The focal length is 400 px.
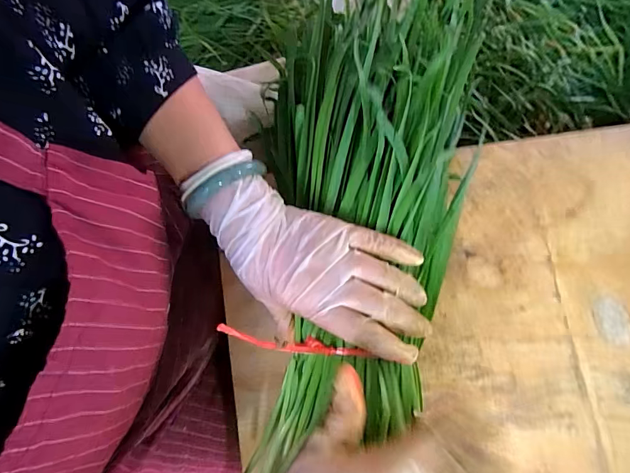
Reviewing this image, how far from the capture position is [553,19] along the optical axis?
0.725 metres

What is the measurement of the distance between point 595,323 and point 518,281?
0.259ft

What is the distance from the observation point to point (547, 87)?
67.1cm

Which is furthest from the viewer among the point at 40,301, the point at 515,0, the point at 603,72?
the point at 515,0

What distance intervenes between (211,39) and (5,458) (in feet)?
2.584

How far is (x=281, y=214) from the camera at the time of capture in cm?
29.3

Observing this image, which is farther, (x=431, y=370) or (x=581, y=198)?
(x=581, y=198)

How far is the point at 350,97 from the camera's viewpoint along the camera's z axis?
1.078 feet

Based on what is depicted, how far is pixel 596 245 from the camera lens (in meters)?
0.396

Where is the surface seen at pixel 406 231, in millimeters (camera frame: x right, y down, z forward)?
(67, -4, 297)

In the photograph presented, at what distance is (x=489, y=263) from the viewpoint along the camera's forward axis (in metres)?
0.386

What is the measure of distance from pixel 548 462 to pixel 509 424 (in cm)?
4.3

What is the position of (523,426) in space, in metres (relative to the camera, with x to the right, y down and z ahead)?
(0.181, 0.165, 0.365)

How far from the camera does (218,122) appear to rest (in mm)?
316

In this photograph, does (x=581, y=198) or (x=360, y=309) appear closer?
(x=360, y=309)

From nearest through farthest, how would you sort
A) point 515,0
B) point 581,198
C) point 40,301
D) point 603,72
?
1. point 40,301
2. point 581,198
3. point 603,72
4. point 515,0

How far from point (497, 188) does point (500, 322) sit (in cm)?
12.8

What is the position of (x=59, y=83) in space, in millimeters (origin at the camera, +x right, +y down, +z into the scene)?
(-134, -80, 201)

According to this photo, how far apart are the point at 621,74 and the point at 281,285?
80.9 centimetres

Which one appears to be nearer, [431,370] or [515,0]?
[431,370]

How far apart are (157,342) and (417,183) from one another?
220 mm

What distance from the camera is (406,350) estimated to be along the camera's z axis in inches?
10.48

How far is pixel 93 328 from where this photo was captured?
0.199 metres
